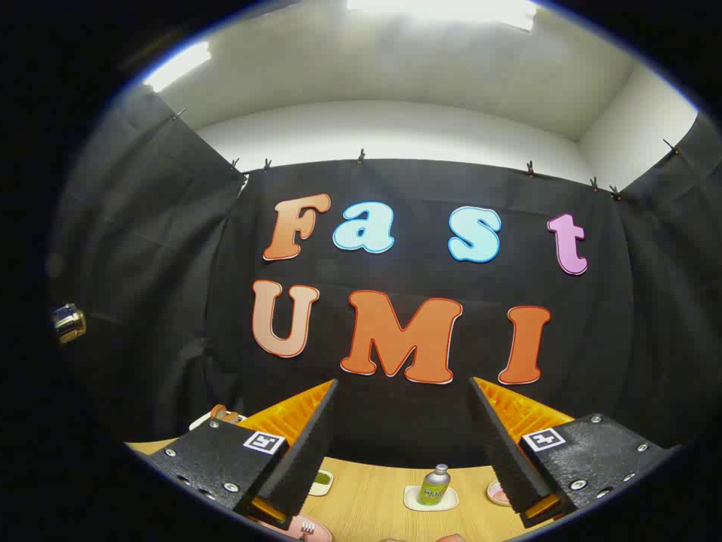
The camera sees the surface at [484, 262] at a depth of 0.725 m.
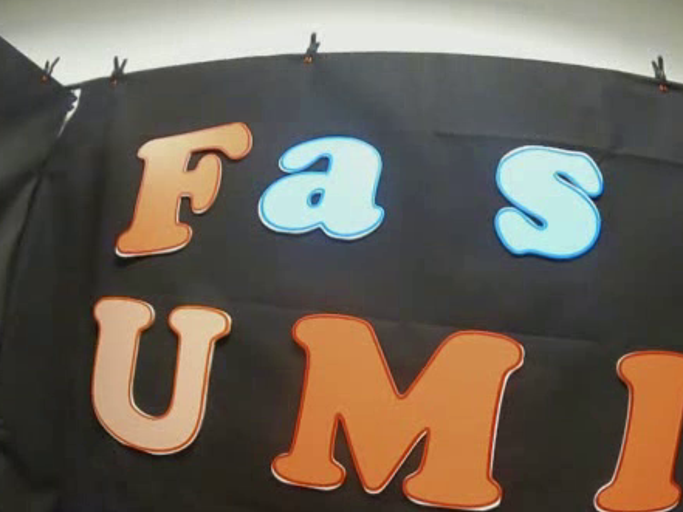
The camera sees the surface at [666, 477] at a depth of 0.578 m.
